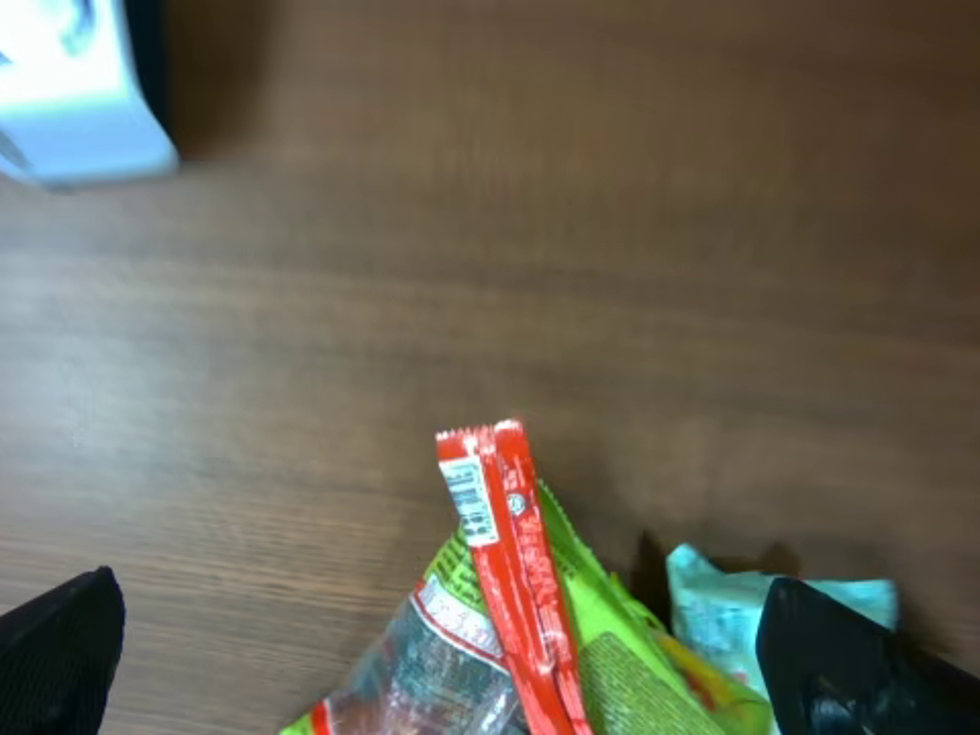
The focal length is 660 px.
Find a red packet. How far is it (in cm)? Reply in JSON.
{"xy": [484, 462], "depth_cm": 24.5}
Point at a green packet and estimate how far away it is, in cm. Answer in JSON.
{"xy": [427, 684], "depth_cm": 25.6}
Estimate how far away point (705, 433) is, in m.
0.296
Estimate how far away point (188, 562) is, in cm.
30.2
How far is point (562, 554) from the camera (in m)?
0.248
